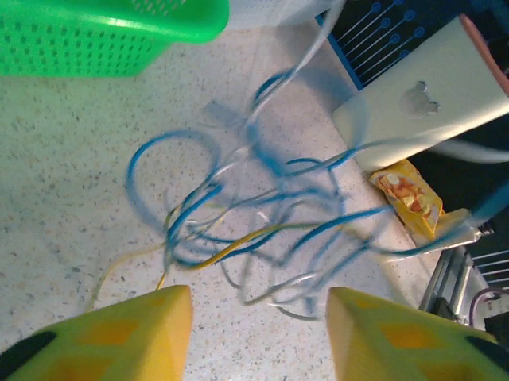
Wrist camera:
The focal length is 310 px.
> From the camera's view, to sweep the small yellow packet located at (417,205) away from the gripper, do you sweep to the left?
No.
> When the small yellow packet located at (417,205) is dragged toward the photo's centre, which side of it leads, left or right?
Left.
